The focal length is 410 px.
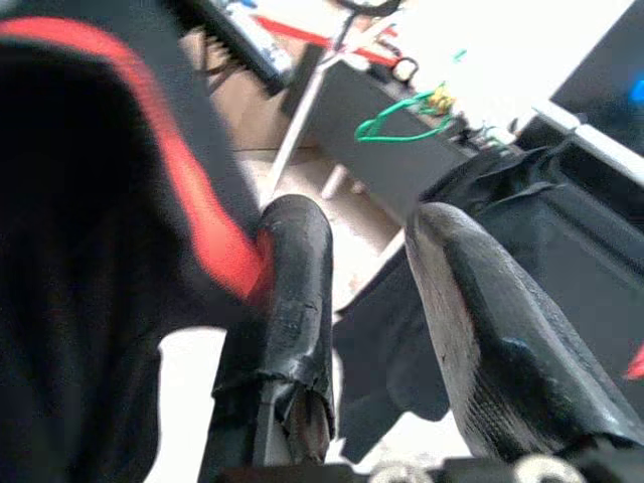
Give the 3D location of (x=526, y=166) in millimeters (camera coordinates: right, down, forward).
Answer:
(308, -101, 615)

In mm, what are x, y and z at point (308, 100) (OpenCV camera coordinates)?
(-33, -268, 816)

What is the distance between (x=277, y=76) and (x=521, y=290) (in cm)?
10.9

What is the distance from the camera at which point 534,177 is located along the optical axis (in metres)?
0.594

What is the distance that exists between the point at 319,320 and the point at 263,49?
110 millimetres

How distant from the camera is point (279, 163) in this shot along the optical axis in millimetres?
848

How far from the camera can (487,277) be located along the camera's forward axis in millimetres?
64

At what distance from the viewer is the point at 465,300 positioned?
6.3 centimetres

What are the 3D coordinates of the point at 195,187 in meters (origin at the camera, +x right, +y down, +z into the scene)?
(-0.022, -0.008, 0.070)

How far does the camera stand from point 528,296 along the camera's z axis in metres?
0.061

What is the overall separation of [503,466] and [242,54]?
137mm

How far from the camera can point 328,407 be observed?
67 mm

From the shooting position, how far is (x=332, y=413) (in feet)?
0.223

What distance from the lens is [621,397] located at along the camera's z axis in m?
0.063

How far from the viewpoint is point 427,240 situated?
82 millimetres

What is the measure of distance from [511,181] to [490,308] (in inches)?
24.79

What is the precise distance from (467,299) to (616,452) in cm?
2.7
